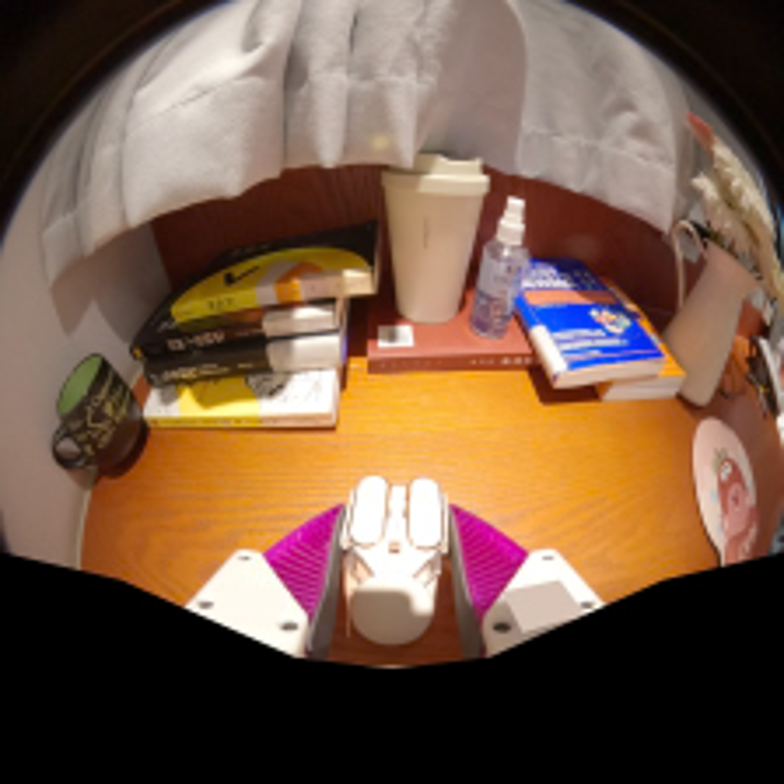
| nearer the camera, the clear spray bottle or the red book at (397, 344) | The clear spray bottle |
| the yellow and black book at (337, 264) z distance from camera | 24.4 centimetres |
